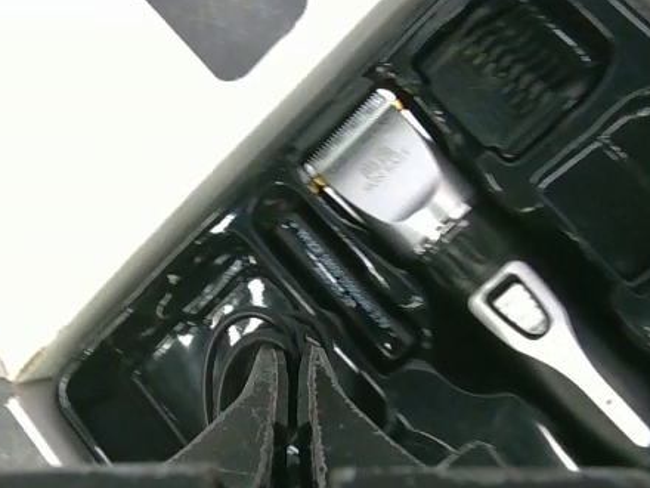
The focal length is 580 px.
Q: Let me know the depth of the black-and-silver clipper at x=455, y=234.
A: 0.203 m
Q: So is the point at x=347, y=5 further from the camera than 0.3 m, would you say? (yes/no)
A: no
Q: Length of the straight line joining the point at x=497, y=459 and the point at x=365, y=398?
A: 0.048 m
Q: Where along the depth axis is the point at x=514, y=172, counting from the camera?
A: 0.200 m
